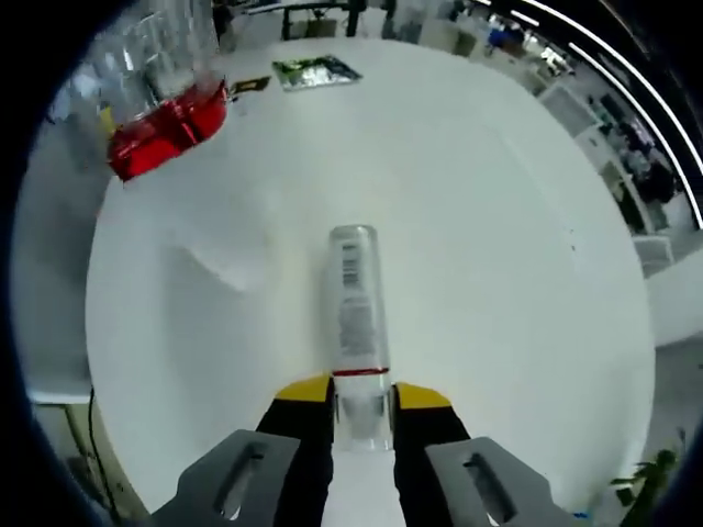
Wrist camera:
The range from the camera to the white bottle at (355, 307) is 11.0 cm.
A string stretched from the white bottle at (355, 307) to the spot at (487, 369) would measure 12.9 cm.
From where the picture was taken, the spot at (409, 358) is about 15.2 cm away.
From the lens, the spot at (386, 129) is about 22.7 cm away.
A string stretched from the spot at (386, 129) to the spot at (453, 268) would measure 17.5 cm.
Measured from the camera, the spot at (453, 268) is 18.1 cm away.
